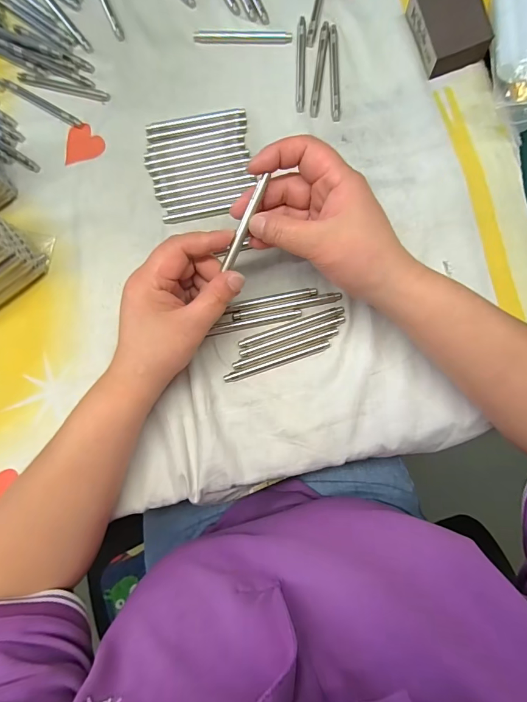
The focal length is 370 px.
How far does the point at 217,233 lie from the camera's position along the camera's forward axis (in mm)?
260

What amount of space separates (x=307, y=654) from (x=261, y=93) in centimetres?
43.5

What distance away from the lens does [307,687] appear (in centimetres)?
18.8

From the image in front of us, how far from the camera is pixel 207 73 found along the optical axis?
0.356 m

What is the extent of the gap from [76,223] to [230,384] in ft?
0.675

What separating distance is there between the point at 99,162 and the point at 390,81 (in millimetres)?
285

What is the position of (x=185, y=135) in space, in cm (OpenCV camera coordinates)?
(-7.3, -20.1, 34.6)

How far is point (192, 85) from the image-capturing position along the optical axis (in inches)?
13.94

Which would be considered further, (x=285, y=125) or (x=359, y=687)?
(x=285, y=125)

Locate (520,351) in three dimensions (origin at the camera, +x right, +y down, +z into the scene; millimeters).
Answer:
(172, 0, 247)

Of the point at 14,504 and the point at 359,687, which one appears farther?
the point at 14,504

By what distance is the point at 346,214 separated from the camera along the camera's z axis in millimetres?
242

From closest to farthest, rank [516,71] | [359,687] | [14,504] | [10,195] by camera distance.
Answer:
1. [359,687]
2. [14,504]
3. [516,71]
4. [10,195]

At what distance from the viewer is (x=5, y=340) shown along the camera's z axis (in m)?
0.329

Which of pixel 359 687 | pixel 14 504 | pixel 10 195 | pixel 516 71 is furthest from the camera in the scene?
pixel 10 195

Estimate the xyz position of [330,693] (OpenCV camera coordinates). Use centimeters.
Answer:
(3.3, 17.0, 18.3)

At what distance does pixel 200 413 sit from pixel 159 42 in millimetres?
361

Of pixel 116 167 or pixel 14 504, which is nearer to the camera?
pixel 14 504

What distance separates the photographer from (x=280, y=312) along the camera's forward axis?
0.323 metres

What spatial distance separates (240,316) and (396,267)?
0.136 m

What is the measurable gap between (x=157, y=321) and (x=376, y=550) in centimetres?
21.5

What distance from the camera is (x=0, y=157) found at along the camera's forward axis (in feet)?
1.147

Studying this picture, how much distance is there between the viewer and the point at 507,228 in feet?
1.057
